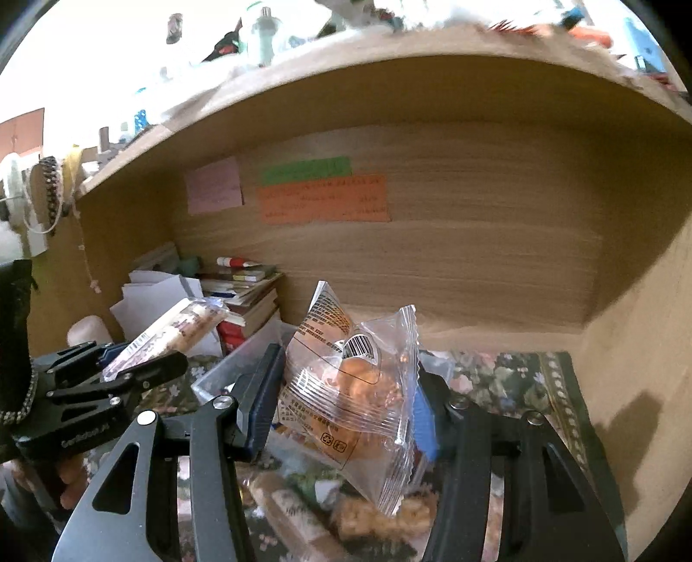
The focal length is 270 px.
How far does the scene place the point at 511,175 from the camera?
0.252 metres

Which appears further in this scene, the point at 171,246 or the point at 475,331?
the point at 171,246

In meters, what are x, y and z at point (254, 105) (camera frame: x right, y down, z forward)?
(-0.055, -0.120, 0.140)

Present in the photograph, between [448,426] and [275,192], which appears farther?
[275,192]

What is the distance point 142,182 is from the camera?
15.53 inches

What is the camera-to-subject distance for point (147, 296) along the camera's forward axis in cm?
37.2

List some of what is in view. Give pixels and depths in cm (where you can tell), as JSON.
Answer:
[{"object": "clear plastic bin", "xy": [234, 363]}, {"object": "floral cloth", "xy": [519, 381], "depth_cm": 29.5}, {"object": "orange pastry", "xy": [350, 389]}]

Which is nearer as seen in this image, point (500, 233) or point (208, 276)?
point (500, 233)

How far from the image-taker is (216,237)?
461mm

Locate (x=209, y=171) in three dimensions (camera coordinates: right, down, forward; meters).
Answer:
(-0.229, -0.206, 0.402)

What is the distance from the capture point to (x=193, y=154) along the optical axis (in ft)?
0.917

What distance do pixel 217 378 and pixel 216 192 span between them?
0.315 metres

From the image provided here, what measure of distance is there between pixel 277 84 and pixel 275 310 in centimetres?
39.0

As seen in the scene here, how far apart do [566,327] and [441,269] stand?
23.1cm

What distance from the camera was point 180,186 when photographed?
1.437 feet

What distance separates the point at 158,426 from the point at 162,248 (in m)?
0.538

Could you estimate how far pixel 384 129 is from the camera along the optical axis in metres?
0.285

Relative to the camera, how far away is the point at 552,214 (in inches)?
9.74
